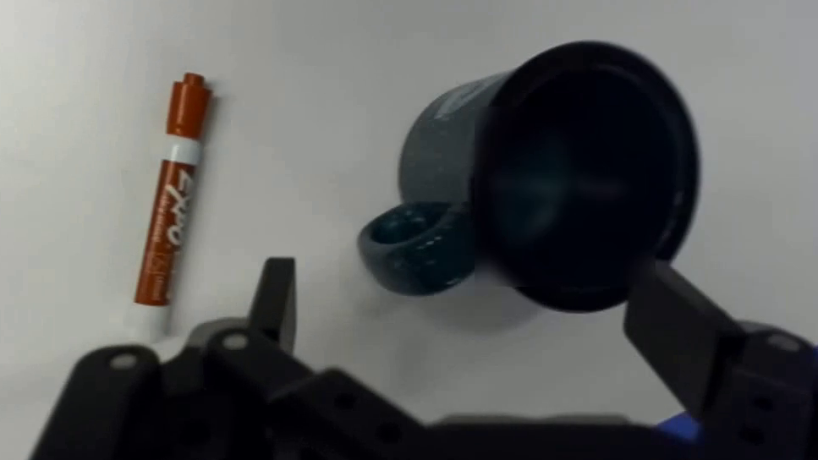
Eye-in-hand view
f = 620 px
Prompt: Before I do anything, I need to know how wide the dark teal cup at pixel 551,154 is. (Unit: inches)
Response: 5.0 in

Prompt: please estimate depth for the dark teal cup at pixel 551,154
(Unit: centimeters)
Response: 30.0 cm

